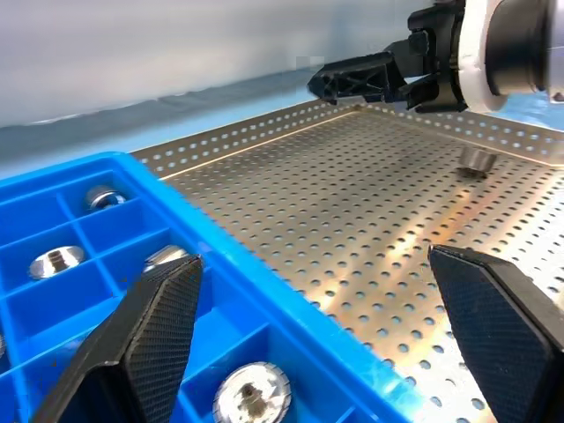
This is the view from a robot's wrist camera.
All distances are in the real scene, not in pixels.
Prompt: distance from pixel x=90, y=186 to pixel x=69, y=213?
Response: 1.7 in

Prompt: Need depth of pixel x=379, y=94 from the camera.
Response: 9.4 in

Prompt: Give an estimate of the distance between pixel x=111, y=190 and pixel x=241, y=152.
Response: 7.8 in

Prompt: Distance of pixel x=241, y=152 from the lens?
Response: 18.2 in

